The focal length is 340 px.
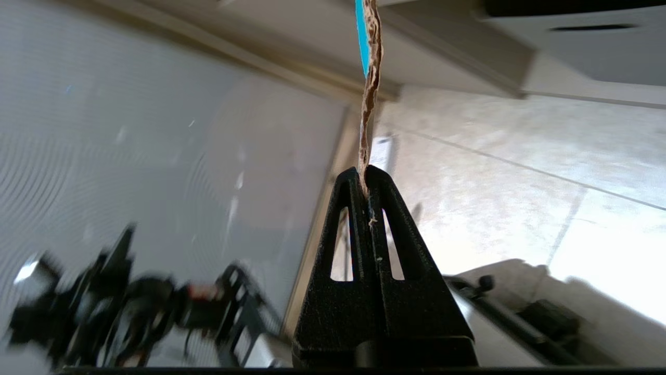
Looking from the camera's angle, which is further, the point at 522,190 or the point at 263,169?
the point at 263,169

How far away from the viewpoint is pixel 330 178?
1.164 meters

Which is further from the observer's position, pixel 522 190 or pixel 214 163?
pixel 214 163

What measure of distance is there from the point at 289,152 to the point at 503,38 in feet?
2.120

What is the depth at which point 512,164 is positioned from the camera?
27.92 inches

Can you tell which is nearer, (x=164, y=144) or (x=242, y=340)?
(x=242, y=340)

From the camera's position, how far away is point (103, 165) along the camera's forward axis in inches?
32.00

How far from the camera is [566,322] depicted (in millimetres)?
565

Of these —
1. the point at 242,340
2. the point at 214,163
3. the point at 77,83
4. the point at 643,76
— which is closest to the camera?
the point at 643,76

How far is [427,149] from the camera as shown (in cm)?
91.7

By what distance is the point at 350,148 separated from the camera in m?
1.141

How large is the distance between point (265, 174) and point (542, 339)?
803mm

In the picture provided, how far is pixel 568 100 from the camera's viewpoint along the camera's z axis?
631 mm

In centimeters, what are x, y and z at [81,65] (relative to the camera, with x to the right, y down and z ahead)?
(-54.3, -26.5, 72.9)

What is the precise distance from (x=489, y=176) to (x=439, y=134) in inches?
7.52

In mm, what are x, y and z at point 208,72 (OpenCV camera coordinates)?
(-316, -293, 860)

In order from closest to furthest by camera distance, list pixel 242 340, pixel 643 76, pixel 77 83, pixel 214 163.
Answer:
pixel 643 76
pixel 242 340
pixel 77 83
pixel 214 163

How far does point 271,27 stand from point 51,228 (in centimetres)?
70.2

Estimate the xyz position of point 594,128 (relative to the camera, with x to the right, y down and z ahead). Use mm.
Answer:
(462, -104, 590)

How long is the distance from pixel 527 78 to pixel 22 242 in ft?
3.811

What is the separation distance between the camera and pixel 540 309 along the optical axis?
1.920 feet

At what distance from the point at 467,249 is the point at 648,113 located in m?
0.404

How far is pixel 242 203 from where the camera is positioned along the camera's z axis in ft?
3.385
